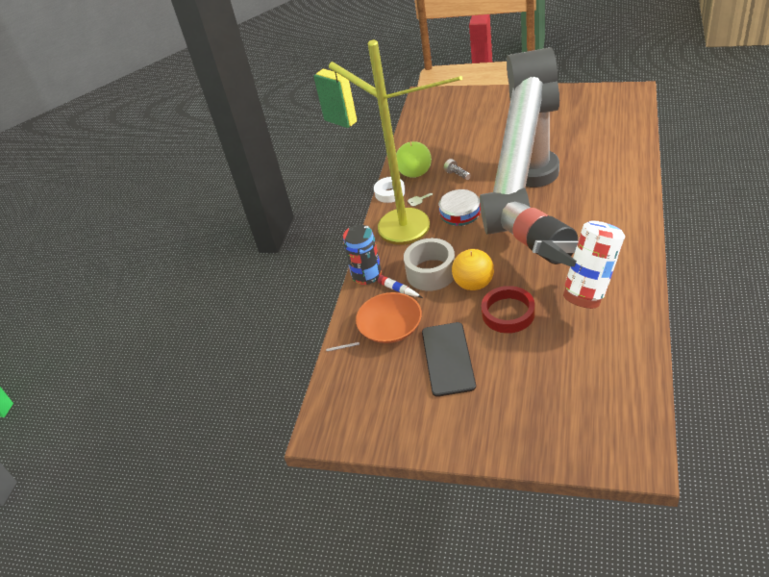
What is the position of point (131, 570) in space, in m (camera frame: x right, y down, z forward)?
(-0.699, 0.778, 2.164)

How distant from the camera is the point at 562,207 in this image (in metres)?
1.61

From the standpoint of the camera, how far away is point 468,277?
1.44 metres

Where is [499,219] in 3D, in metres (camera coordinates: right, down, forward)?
(0.217, -0.130, 1.480)

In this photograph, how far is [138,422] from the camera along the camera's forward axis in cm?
253.5

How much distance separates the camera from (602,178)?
5.451 ft

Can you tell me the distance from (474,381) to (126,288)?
2051 millimetres

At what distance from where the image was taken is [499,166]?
151.5 cm

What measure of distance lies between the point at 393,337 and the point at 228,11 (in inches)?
61.89

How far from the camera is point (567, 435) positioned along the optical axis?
122.8 centimetres

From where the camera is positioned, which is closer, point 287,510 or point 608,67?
point 287,510

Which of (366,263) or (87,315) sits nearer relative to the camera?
(366,263)

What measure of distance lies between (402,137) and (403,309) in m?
0.58

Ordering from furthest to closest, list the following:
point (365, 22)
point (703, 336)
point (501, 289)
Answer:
1. point (365, 22)
2. point (703, 336)
3. point (501, 289)

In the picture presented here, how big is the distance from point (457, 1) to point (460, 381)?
1.85 m

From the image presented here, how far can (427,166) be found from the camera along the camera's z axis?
172.8 cm

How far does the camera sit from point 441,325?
1.42 meters
